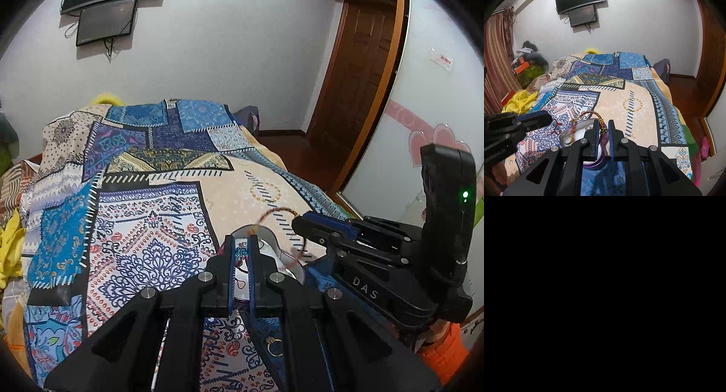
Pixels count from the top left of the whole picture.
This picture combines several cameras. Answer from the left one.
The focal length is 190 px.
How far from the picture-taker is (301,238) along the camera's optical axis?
0.25 meters

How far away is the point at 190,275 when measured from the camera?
19.2cm

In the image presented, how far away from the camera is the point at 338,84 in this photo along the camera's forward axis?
1482 millimetres

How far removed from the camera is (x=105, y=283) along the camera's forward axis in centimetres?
13.7

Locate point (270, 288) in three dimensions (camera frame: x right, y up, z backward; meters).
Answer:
(0.012, -0.041, -0.074)

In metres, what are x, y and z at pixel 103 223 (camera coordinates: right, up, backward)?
(-0.189, -0.041, -0.198)

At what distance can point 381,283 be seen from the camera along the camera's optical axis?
73 millimetres

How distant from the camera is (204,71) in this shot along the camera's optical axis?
1.17 metres

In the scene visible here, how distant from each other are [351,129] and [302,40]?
3.308 ft

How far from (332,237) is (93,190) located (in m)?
0.32

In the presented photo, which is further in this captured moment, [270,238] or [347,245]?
[270,238]

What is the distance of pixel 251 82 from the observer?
142.8cm

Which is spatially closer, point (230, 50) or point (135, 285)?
point (135, 285)

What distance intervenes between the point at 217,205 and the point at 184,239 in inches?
3.01

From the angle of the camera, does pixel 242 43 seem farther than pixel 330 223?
Yes

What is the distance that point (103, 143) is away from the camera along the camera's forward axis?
1.293 feet

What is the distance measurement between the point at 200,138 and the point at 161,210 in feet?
1.37
